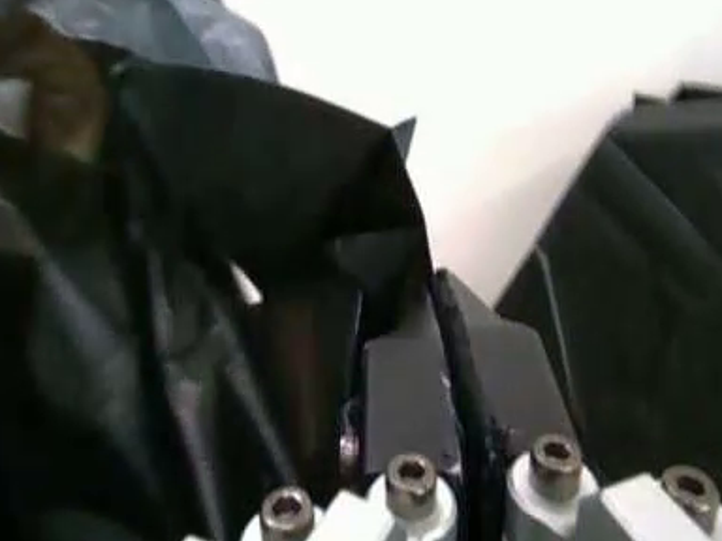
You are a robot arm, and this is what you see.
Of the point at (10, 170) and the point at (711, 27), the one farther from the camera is the point at (711, 27).
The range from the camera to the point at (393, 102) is 46.6 cm.
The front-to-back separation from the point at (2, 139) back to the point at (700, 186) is 16.1 cm.
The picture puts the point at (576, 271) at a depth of 35.6 cm.
